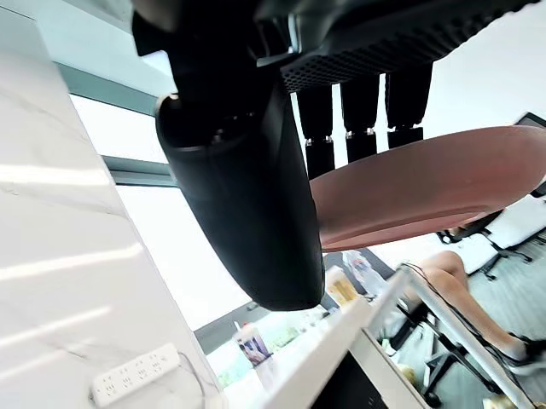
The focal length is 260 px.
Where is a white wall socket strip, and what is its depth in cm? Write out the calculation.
Location: (136, 373)
Edge pixels: (128, 361), (141, 387)
Size in the image = sqrt((141 - 128)^2 + (387 - 361)^2) = 29 px
True size: about 6.8 cm
Distance = focal length * true size / size in the image = 260 * 6.8 / 29 = 61.0 cm
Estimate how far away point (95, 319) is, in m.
0.660
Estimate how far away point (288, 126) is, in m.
0.066
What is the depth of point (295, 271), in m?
0.088
